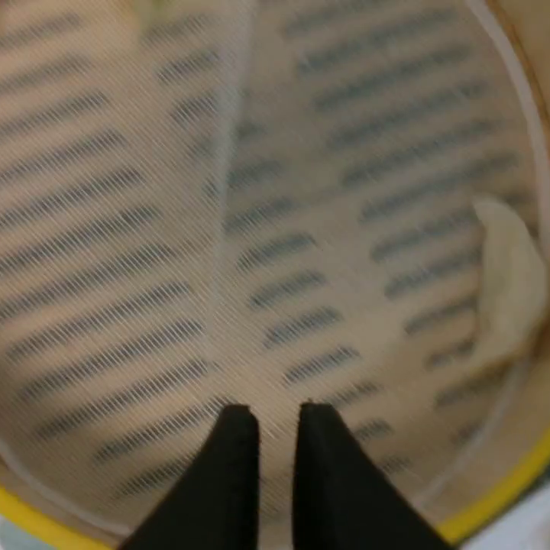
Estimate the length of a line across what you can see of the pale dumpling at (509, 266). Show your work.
Physical size ≈ 5.5 cm
Edge pixels: (503, 363), (514, 211)
Size in the image = √((514 - 503)² + (363 - 211)²) = 152 px
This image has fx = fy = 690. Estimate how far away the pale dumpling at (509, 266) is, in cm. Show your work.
Distance from the camera = focal length × physical size / size in the image = 690 × 5.5 / 152 = 25.0 cm
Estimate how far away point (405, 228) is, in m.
0.25
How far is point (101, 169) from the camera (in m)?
0.23
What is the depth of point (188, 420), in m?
0.23
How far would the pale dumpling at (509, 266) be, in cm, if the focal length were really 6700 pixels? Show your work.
Distance from the camera = focal length × physical size / size in the image = 6700 × 5.5 / 152 = 242.4 cm
